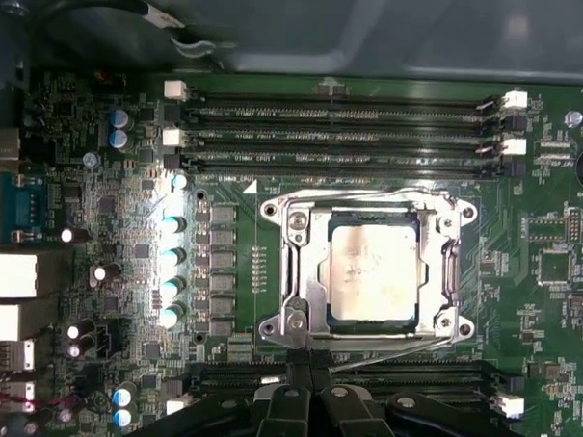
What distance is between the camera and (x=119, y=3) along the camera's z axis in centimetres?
12.0

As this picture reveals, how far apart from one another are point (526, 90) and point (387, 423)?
16.9 cm

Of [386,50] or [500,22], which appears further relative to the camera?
[386,50]

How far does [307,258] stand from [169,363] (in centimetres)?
8.2

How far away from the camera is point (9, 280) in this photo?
14.4 cm

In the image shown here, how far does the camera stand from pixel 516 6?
0.404ft

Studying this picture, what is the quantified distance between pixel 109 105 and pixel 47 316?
0.324ft

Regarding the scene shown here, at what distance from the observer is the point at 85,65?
0.152 m

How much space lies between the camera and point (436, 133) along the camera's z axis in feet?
0.594

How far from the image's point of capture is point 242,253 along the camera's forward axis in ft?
0.586

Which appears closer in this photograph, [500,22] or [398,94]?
[500,22]

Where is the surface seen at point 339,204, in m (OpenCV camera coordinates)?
(0.022, -0.006, 0.179)

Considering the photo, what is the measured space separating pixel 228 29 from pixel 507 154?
0.431 feet

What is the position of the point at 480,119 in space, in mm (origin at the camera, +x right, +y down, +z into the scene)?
(89, -47, 181)

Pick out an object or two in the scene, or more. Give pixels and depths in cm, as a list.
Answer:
- cpu [374,271]: 17.5 cm
- motherboard [229,301]: 17.2 cm

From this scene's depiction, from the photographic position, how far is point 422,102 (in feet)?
0.590

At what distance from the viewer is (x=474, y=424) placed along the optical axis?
96mm

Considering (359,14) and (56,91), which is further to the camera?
(56,91)
